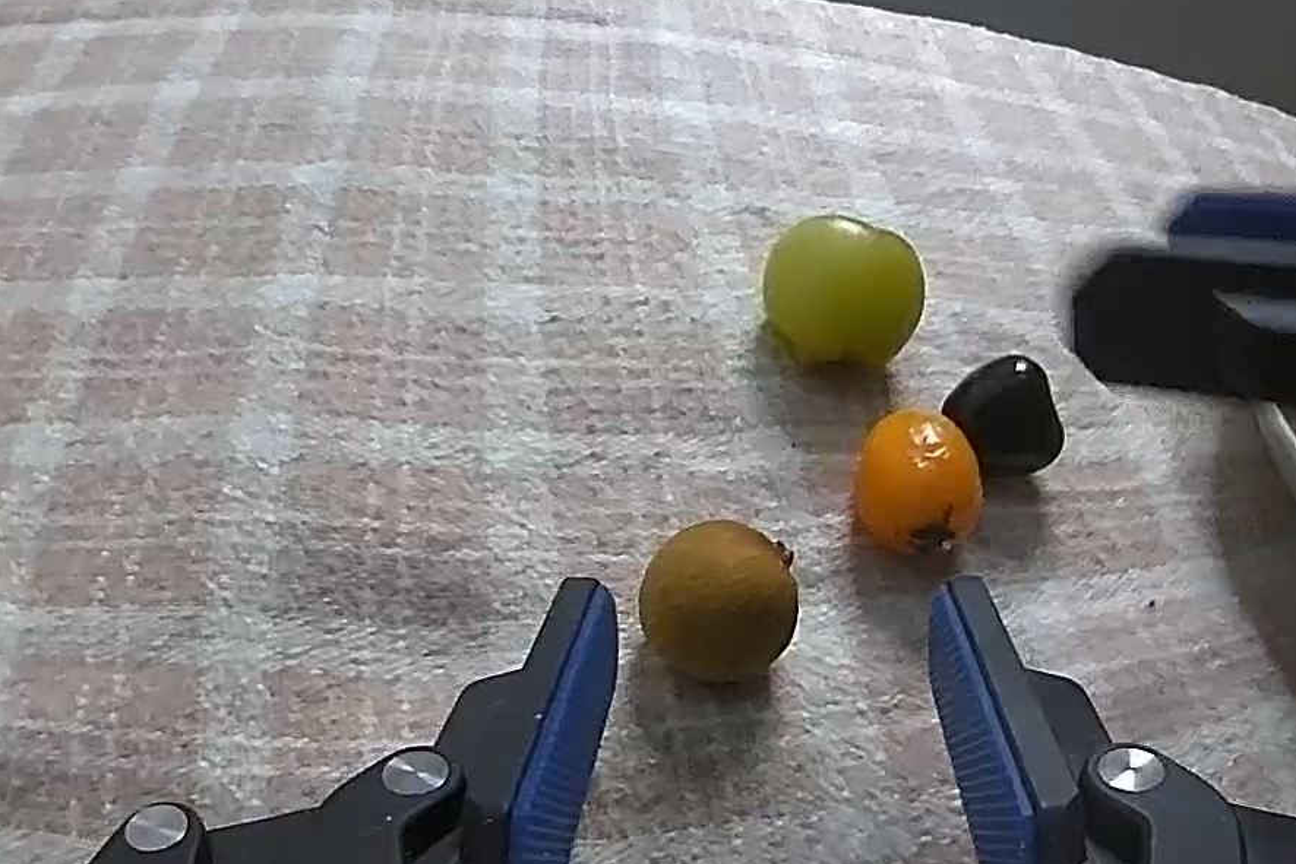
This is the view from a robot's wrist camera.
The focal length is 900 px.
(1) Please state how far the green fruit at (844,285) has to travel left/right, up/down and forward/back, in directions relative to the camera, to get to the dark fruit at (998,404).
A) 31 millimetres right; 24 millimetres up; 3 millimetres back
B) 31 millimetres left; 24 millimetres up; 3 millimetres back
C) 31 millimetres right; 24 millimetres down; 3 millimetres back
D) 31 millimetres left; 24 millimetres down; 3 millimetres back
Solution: C)
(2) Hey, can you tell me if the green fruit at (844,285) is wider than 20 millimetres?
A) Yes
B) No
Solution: A)
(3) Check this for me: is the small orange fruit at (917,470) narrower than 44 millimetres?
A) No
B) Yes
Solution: B)
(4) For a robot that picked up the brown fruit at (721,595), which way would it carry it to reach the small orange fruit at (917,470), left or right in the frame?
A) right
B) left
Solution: A)
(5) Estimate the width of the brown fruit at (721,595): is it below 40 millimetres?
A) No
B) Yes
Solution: B)
